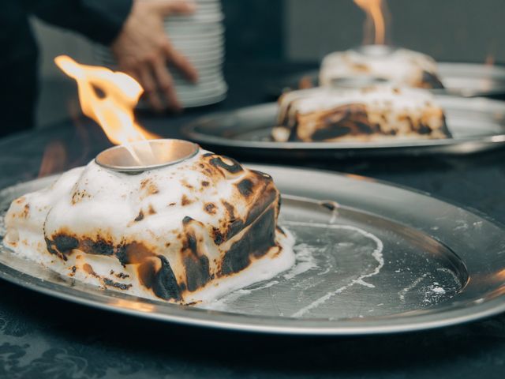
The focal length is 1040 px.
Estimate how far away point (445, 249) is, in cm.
86.7
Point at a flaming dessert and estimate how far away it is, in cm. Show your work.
Position in the image: (359, 114)
Endpoints: (278, 116), (443, 114)
Apparent size = √((443 - 278)² + (116 - 114)²) = 165 px
True size ≈ 19.0 cm
Distance from the camera = focal length × true size / apparent size = 1040 × 19.0 / 165 = 119.8 cm
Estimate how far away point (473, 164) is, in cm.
111.2
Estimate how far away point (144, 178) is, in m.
0.848
